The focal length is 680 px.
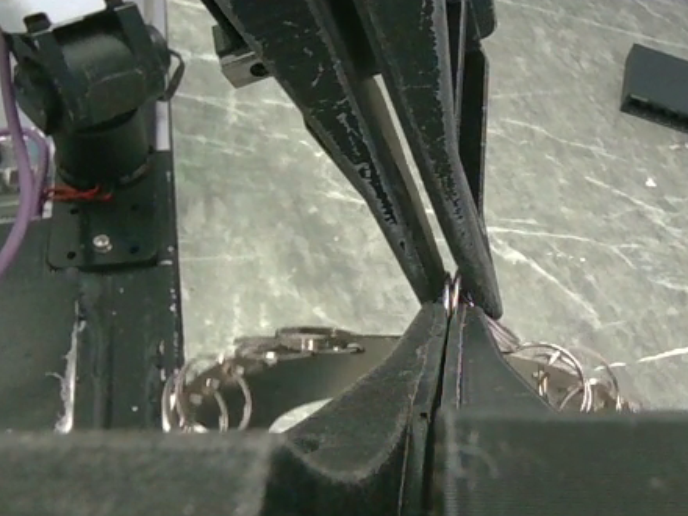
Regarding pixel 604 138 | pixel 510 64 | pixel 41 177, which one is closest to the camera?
pixel 41 177

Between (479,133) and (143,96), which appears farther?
(143,96)

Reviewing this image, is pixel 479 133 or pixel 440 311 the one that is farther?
pixel 479 133

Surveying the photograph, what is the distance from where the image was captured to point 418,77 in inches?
5.31

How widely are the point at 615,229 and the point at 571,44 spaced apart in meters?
0.277

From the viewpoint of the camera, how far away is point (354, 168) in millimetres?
145

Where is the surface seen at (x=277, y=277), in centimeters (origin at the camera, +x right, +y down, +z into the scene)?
(-4.7, 1.4, 53.2)

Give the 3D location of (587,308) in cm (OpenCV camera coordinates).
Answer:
(19.8, 4.2, 53.2)

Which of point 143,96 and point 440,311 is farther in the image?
point 143,96

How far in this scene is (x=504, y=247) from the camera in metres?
0.564

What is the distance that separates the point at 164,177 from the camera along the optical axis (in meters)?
0.579

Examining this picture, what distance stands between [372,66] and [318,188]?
1.479ft

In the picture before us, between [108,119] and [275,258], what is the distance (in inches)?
5.90

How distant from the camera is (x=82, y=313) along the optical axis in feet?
1.647

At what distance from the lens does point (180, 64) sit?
0.600 metres

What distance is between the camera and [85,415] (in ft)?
1.508

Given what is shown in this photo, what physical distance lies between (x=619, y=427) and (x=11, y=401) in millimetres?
486

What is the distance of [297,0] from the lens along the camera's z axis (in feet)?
0.431

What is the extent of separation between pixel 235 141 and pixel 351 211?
0.122m

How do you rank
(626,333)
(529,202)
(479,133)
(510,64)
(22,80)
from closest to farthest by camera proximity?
1. (479,133)
2. (22,80)
3. (626,333)
4. (529,202)
5. (510,64)

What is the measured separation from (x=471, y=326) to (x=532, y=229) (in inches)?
18.62

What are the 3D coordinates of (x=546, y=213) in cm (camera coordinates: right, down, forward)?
(18.2, -4.0, 59.0)

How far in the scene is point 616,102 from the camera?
27.19 inches
